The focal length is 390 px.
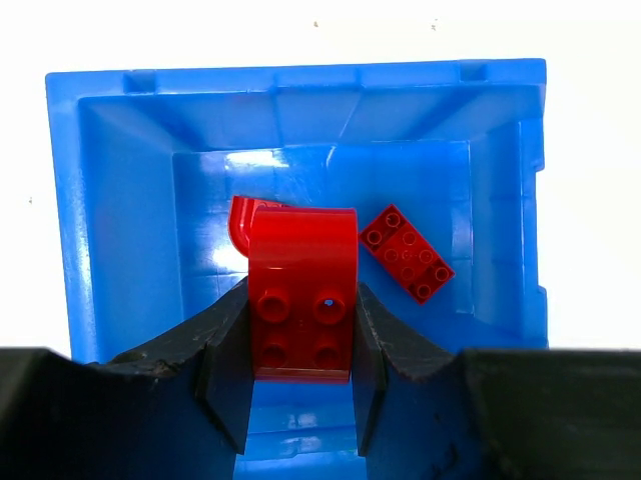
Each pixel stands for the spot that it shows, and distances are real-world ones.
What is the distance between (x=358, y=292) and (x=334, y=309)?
0.038ft

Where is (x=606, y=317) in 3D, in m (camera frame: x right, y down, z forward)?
(0.212, 0.055, 0.288)

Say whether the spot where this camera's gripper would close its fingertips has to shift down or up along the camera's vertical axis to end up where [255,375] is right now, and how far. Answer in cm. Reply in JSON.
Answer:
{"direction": "down", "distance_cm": 2.7}

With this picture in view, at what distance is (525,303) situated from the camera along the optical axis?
0.23 metres

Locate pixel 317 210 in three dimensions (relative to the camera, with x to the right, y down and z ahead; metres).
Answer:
(-0.001, -0.011, 0.128)

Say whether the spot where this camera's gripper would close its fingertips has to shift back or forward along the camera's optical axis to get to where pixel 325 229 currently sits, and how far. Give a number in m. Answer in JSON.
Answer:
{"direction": "back", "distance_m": 0.030}

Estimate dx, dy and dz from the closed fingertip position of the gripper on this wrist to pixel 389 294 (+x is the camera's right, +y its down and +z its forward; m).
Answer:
(0.054, 0.019, 0.125)

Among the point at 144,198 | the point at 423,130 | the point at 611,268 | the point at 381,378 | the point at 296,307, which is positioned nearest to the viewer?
the point at 381,378

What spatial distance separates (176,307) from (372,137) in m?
0.17

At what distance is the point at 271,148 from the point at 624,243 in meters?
0.27

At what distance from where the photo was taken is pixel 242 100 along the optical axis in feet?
0.55

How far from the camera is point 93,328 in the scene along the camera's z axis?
0.16 m

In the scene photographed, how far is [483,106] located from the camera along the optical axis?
0.19 m

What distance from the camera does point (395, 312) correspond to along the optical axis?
10.85 inches

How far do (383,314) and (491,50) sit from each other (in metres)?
0.25

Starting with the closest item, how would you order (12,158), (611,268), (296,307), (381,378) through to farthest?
(381,378), (296,307), (12,158), (611,268)

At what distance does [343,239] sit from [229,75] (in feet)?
0.28

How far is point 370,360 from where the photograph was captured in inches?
3.25

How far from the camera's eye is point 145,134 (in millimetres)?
205

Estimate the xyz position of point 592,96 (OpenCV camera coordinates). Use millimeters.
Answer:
(195, -106, 279)

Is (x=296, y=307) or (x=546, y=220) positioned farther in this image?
(x=546, y=220)

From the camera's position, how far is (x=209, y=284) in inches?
10.51

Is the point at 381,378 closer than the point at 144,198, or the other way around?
the point at 381,378

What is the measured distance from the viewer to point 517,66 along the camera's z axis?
0.16 metres

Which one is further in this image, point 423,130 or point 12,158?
point 12,158

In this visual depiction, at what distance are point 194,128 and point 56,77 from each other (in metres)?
0.07

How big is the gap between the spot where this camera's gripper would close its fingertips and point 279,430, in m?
0.07
